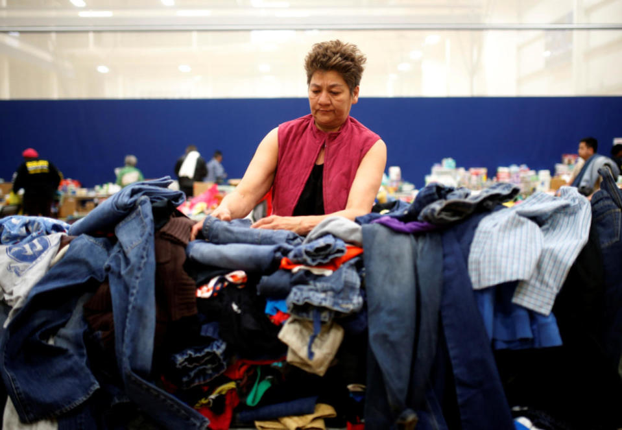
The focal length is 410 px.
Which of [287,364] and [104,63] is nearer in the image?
[287,364]

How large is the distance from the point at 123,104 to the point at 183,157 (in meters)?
2.12

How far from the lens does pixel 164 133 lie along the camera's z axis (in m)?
9.03

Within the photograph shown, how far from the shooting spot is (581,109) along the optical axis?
8.54 metres

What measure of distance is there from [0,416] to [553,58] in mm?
10295

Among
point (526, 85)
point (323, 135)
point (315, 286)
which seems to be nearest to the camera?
point (315, 286)

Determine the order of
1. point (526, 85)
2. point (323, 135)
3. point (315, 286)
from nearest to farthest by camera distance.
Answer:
point (315, 286)
point (323, 135)
point (526, 85)

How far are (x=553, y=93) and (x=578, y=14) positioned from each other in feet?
5.05

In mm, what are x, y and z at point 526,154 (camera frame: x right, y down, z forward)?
(4618, -1290, 8719)

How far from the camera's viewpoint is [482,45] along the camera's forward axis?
870cm

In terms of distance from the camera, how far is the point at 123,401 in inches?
41.6

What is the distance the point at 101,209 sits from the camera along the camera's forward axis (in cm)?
121

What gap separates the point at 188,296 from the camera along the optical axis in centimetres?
107

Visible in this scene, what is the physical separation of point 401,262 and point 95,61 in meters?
10.1

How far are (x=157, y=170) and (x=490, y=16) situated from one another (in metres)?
7.83

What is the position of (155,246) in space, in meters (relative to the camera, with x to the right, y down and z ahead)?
(-0.43, 0.09, 1.14)

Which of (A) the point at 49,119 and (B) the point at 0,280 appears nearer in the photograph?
(B) the point at 0,280

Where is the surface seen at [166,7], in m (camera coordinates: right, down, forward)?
(-2.98, -4.28, 8.41)

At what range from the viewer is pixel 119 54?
359 inches

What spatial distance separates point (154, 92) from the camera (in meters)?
9.34

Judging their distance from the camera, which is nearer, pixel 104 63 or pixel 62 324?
pixel 62 324

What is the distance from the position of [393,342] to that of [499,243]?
38cm

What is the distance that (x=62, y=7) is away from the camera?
8.41m
